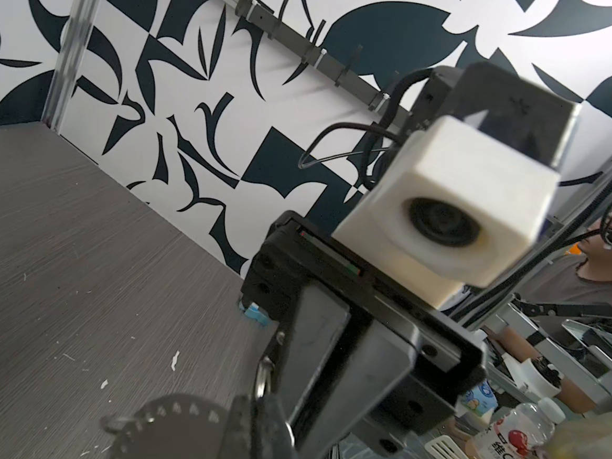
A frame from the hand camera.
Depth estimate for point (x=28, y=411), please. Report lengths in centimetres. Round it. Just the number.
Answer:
35
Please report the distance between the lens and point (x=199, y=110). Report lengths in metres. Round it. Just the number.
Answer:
0.75
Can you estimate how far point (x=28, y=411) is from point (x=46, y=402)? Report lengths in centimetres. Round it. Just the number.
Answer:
2
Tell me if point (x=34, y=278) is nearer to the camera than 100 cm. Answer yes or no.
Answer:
yes
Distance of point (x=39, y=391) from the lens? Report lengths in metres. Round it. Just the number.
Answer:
0.37
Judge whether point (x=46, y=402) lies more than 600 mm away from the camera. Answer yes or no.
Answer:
no
